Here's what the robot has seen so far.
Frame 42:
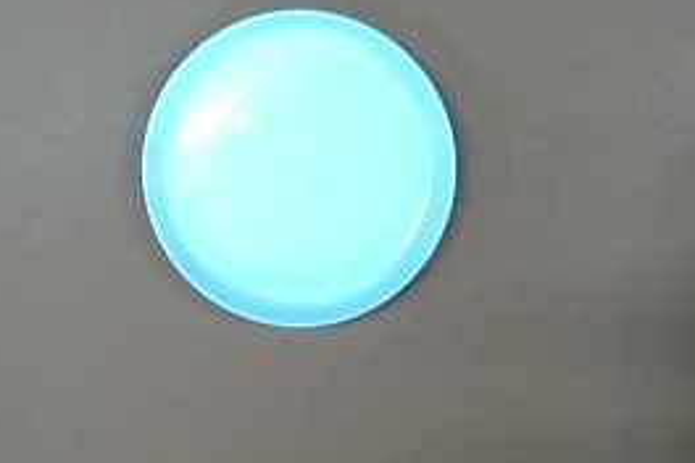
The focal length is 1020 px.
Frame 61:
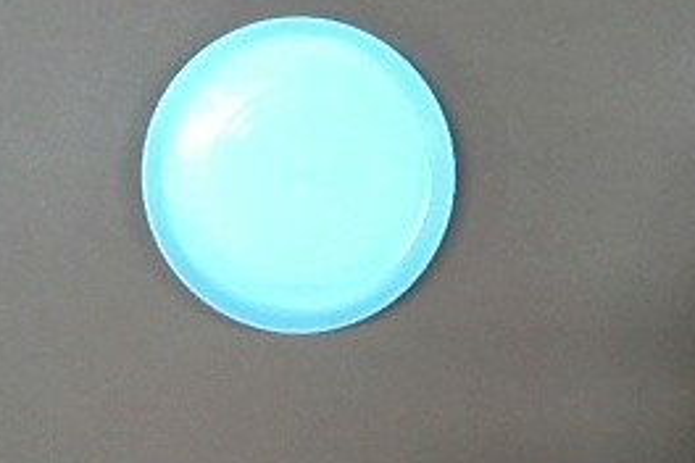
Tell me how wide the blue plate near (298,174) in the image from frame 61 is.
Roughly 18.6 cm.
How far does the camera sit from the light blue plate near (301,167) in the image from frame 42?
Roughly 61.5 cm.
